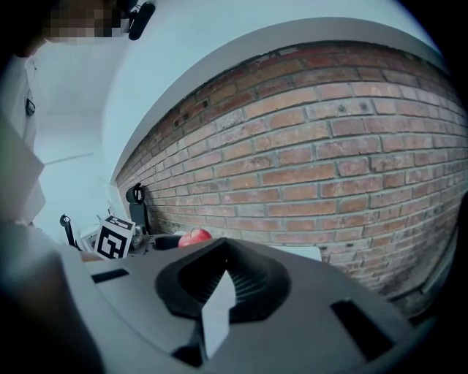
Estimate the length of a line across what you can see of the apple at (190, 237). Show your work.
Actual size ~ 6.6 cm
Opposite edges: (178, 241), (209, 232)
Size in pixels = sqrt((209 - 178)**2 + (241 - 232)**2) = 32 px
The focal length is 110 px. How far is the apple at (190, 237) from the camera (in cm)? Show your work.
Distance from the camera = focal length * actual size / size in pixels = 110 * 6.6 / 32 = 22.7 cm
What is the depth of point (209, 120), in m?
0.393
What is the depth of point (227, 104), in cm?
34.4
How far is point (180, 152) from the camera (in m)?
0.506
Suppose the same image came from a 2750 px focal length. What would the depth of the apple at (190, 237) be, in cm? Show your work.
Distance from the camera = focal length * actual size / size in pixels = 2750 * 6.6 / 32 = 567.2 cm
